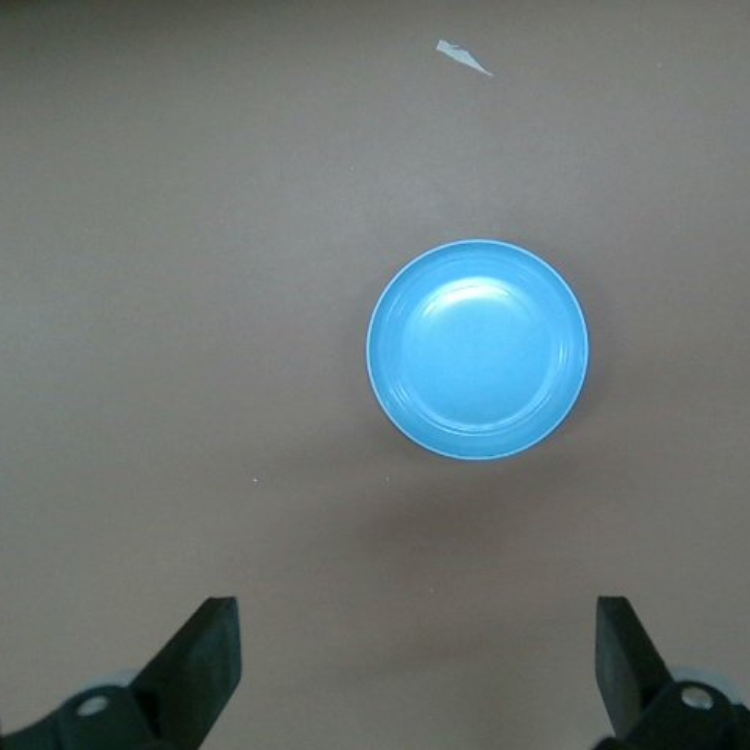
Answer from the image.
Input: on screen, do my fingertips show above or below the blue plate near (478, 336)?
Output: below
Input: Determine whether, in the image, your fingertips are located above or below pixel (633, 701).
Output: above
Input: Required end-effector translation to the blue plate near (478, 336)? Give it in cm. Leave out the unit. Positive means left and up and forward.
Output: [-2.9, +6.9, +40.0]
